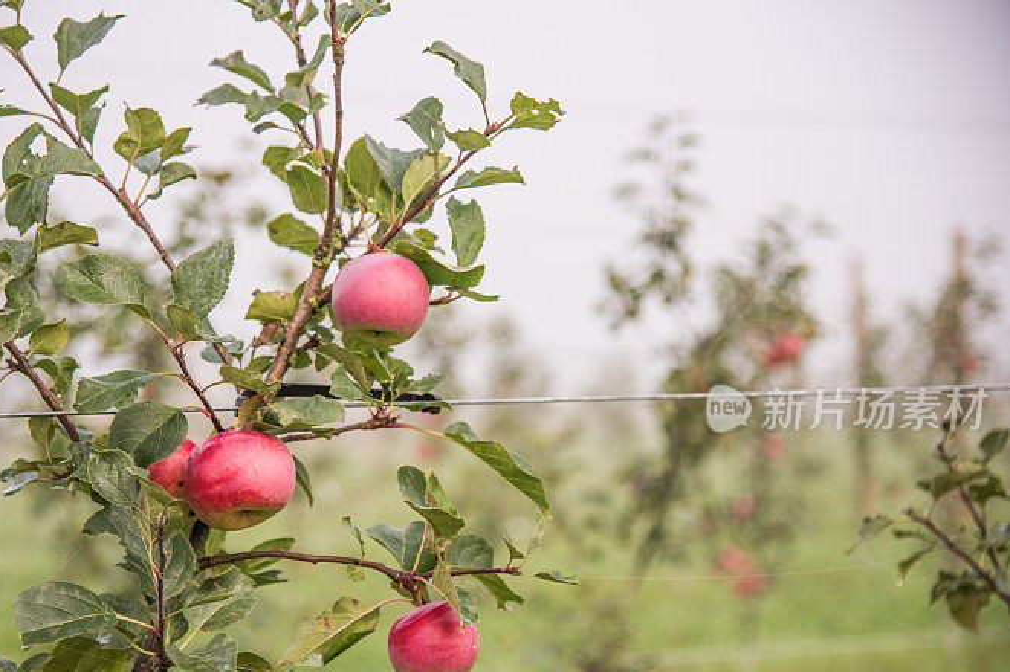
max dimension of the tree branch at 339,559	222 millimetres.
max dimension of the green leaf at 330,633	75 millimetres.
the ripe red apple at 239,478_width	71 millimetres.
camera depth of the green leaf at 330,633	795 millimetres.
